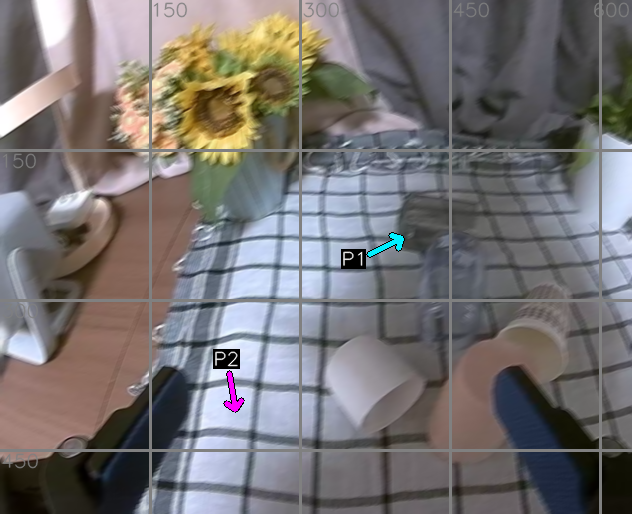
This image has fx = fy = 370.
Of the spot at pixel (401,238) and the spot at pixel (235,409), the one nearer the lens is the spot at pixel (235,409).
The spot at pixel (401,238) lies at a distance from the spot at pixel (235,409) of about 27.4cm.
